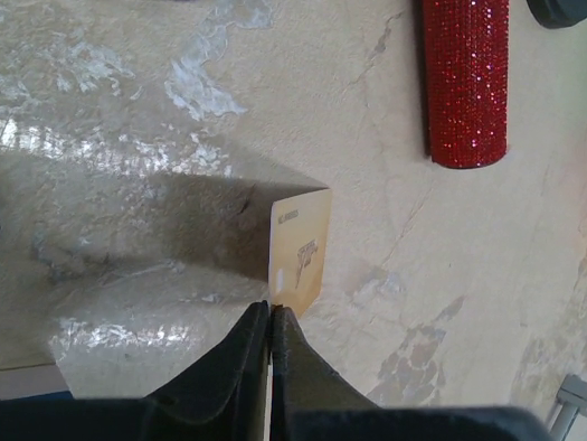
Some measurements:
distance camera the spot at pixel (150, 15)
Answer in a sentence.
Relative to the camera, the spot at pixel (150, 15) sits at a depth of 14.8 centimetres.
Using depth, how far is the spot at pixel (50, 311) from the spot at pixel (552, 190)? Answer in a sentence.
distance from the spot at pixel (50, 311) to the spot at pixel (552, 190) is roughly 38.1 centimetres
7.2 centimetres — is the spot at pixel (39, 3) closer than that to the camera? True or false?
False.
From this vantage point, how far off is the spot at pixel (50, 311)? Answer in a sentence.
The camera's distance to the spot at pixel (50, 311) comes out to 14.4 centimetres.
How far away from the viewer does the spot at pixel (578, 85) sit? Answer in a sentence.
Relative to the camera, the spot at pixel (578, 85) sits at a depth of 36.1 centimetres.
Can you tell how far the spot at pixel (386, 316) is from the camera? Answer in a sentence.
Looking through the camera, the spot at pixel (386, 316) is about 25.9 centimetres away.
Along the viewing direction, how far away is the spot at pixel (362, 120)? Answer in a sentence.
The camera sees the spot at pixel (362, 120) at a depth of 21.7 centimetres.
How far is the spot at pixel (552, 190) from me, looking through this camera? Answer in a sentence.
Along the camera's viewing axis, the spot at pixel (552, 190) is 36.9 centimetres out.
